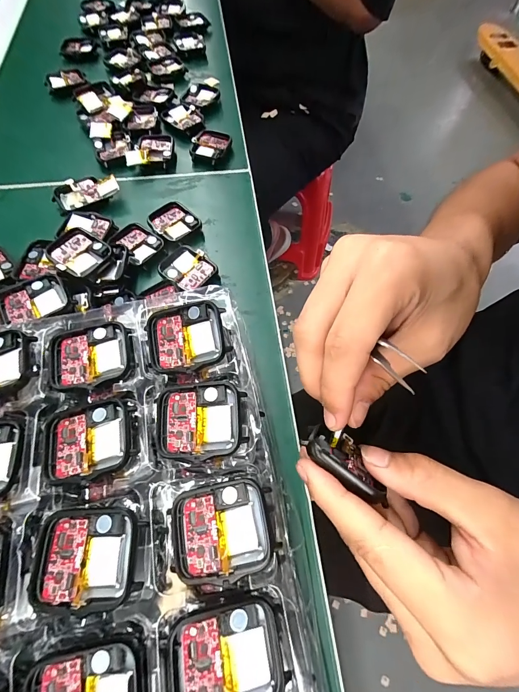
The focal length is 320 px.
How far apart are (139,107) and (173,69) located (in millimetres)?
84

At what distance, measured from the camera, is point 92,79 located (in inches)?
15.17

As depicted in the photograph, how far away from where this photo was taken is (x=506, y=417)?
0.998ft

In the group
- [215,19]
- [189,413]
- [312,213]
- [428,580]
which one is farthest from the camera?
[312,213]

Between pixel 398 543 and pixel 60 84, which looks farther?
pixel 60 84

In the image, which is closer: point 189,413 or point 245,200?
point 189,413

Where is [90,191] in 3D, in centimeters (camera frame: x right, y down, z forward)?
(-16.0, -14.6, 30.1)

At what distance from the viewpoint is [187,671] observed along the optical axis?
4.85 inches

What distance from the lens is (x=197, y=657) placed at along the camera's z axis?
0.410ft

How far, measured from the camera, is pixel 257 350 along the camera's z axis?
246mm

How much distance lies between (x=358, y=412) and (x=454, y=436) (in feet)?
0.72

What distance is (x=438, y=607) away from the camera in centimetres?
11.4

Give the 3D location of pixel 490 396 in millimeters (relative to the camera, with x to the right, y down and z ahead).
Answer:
(227, 49, 312)

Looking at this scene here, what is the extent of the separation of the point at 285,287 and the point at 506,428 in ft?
3.01

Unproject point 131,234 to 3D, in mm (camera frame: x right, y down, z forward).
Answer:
(-113, -98, 281)

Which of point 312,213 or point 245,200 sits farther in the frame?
point 312,213

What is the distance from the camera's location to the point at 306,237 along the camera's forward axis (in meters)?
1.04

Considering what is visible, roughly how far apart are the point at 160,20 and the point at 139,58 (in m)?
0.10

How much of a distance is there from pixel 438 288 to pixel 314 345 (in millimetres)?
64

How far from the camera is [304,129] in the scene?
659 millimetres

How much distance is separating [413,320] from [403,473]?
0.07 meters

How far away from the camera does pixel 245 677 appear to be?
126mm

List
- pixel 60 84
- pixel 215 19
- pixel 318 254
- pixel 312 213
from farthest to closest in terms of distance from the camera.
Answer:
pixel 318 254
pixel 312 213
pixel 215 19
pixel 60 84
